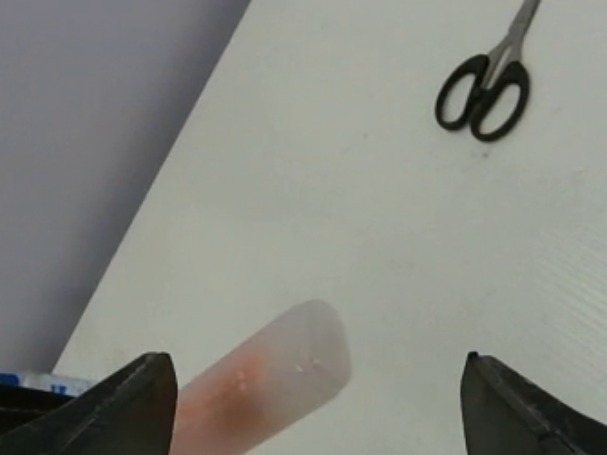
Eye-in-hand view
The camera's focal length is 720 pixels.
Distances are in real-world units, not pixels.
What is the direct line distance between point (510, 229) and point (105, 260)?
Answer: ~409 mm
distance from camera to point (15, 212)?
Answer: ~606 mm
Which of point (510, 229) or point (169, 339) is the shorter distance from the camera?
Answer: point (510, 229)
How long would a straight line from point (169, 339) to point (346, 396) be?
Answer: ~181 mm
